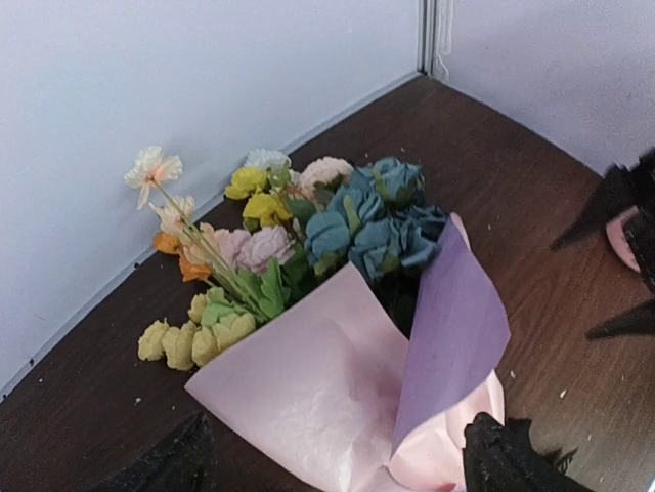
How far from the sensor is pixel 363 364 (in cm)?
29.0

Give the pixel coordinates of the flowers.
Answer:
[307, 226]

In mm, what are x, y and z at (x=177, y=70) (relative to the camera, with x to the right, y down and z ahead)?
(-198, -232, 356)

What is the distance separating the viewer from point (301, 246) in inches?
14.65

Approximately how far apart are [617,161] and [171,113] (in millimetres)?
726

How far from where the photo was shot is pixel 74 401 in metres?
0.36

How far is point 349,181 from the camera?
1.127ft

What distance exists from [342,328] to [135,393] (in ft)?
0.94

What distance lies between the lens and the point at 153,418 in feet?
1.13

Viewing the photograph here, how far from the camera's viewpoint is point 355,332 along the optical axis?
11.96 inches

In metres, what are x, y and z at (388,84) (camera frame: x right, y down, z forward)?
(0.104, -0.343, 0.626)

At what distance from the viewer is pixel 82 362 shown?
1.280 feet

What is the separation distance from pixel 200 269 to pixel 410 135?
0.38m

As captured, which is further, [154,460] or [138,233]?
[138,233]

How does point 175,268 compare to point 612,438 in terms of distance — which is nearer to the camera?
point 612,438

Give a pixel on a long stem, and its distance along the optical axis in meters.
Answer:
[212, 254], 0.349 meters

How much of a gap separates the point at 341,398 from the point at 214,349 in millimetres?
137

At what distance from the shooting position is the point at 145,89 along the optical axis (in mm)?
342
